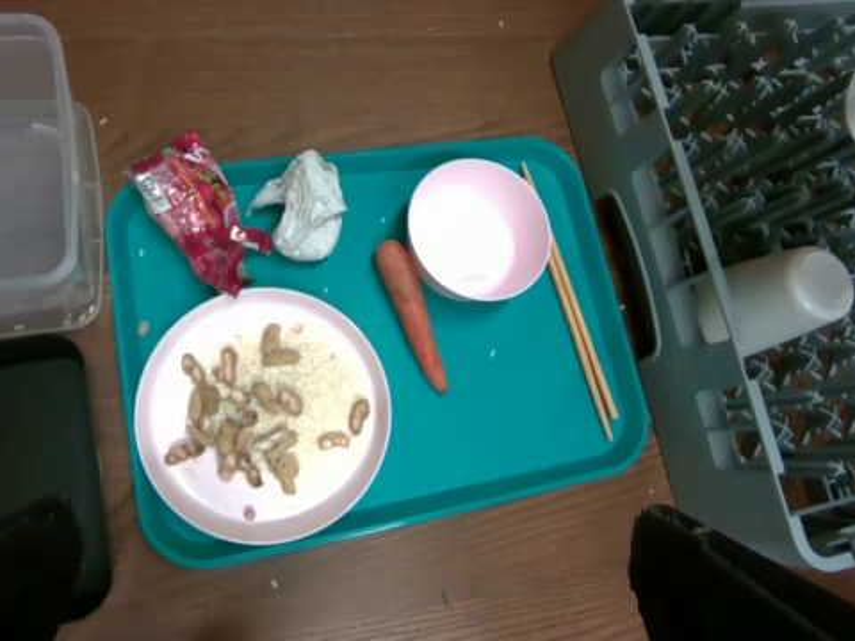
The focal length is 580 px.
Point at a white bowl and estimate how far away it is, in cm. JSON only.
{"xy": [481, 239], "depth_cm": 49.5}
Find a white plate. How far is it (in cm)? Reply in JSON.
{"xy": [207, 501], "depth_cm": 42.0}
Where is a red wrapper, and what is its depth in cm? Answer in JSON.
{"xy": [175, 177], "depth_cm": 43.8}
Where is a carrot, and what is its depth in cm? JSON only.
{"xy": [394, 259], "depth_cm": 46.0}
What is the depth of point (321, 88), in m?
0.517
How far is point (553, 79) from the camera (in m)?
0.566
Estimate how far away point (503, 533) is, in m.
0.460
